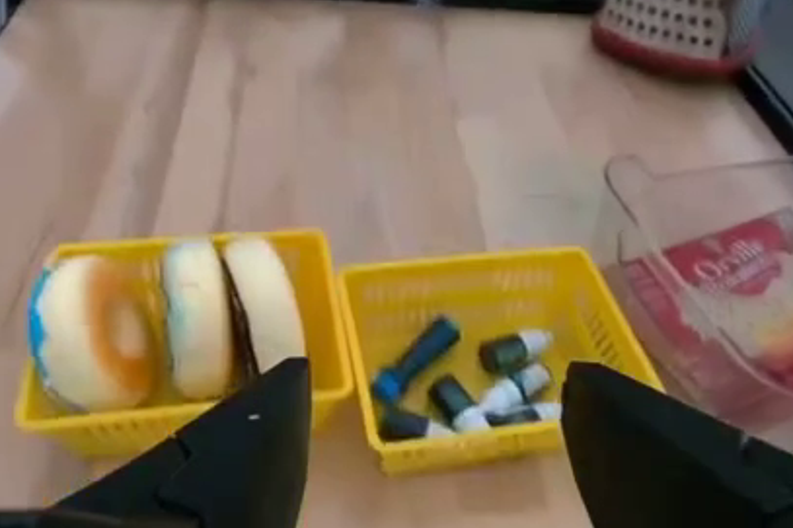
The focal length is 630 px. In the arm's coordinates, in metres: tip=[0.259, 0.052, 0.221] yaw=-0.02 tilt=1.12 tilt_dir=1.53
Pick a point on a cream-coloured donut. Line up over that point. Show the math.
Cream-coloured donut: pixel (90, 339)
Going straight down, the gripper lands: below the picture
Offset right in the picture: about -0.134 m
Offset up in the picture: about 0.115 m
Picture right, in the arm's axes = (cos(yaw), sin(yaw)) = (cos(-0.02), sin(-0.02)) = (1.000, -0.020)
Picture up, in the arm's axes = (-sin(yaw), cos(yaw)) = (0.020, 1.000)
Move = offset right * picture right + offset up * picture up = -0.134 * (1.000, -0.020) + 0.115 * (0.020, 1.000) = (-0.132, 0.118) m
New position = tip + move = (0.259, 0.052) + (-0.132, 0.118) = (0.127, 0.170) m
Length of the move = sqrt((-0.132)^2 + 0.118^2) = 0.177 m
Already lined up (within 0.02 m)? 0.177 >= 0.02, so no
